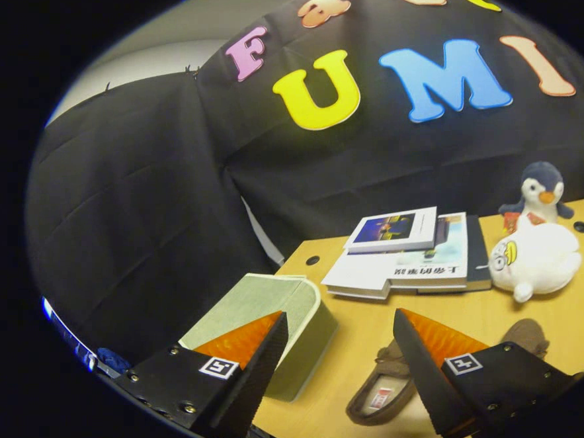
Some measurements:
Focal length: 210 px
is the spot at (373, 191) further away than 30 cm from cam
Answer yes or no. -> Yes
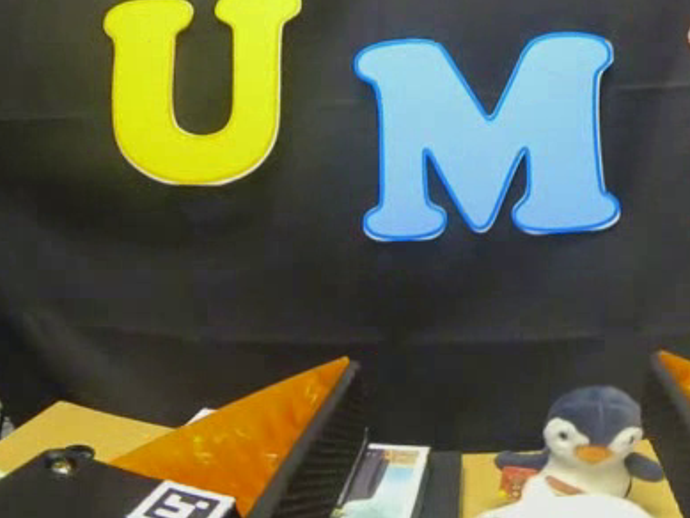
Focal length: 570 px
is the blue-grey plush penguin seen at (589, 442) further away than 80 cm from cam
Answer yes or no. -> No
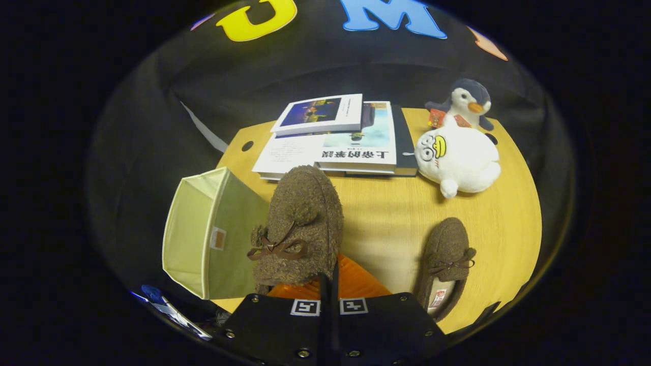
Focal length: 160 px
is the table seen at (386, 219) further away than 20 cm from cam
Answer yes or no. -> Yes
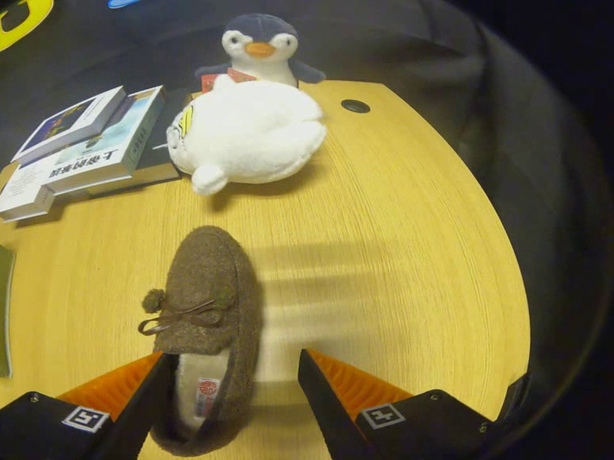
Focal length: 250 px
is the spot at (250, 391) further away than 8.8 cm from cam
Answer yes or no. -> Yes
